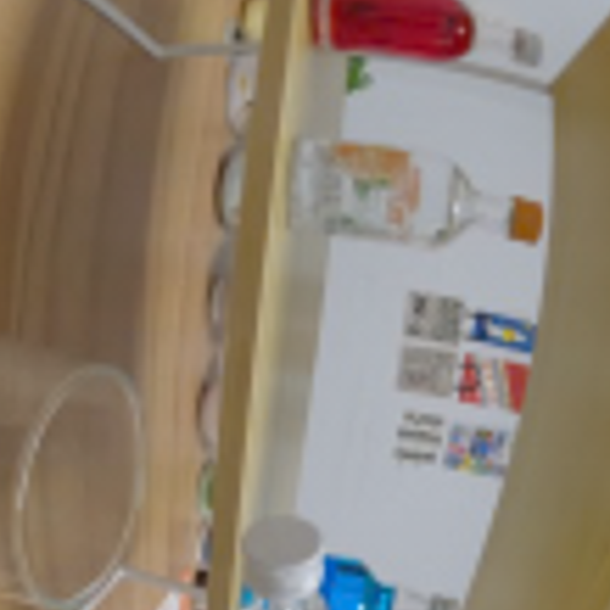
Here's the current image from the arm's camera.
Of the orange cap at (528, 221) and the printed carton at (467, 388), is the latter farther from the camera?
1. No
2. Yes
2.
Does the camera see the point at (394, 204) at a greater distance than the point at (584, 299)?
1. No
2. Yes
1.
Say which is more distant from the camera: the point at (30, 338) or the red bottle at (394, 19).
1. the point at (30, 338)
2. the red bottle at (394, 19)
1.
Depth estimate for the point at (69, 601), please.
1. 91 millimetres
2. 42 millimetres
1.
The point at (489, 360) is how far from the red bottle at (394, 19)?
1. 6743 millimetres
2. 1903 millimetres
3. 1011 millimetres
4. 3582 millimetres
2.
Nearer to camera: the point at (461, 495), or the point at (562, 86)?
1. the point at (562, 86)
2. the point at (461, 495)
1.
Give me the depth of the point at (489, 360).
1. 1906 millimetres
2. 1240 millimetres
1.
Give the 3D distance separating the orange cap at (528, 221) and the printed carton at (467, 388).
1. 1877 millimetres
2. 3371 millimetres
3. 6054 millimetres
1.
